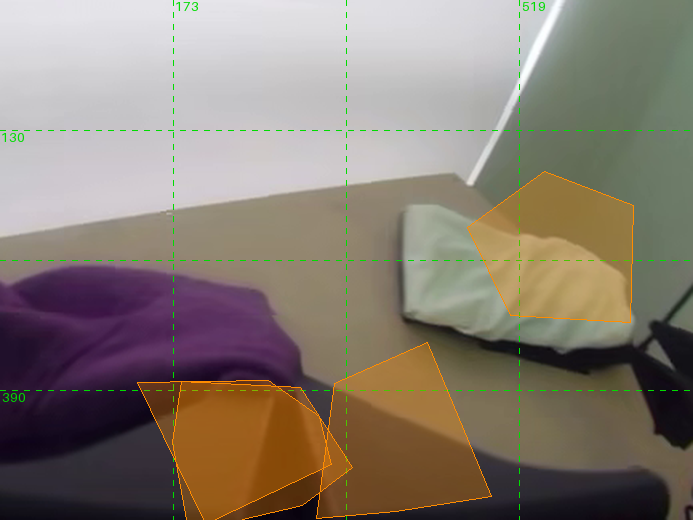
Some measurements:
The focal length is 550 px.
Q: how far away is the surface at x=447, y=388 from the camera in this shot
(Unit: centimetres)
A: 56.6 centimeters
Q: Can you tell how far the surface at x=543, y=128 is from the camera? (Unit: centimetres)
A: 124.6 centimeters
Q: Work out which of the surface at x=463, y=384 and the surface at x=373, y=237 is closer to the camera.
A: The surface at x=463, y=384
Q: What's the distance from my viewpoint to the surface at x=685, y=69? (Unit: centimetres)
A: 146.4 centimeters
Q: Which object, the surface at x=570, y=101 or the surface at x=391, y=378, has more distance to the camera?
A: The surface at x=570, y=101
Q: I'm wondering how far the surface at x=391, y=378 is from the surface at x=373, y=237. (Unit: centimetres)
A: 23.0 centimeters
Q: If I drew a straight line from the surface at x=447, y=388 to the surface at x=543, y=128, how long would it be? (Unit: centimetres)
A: 89.3 centimeters
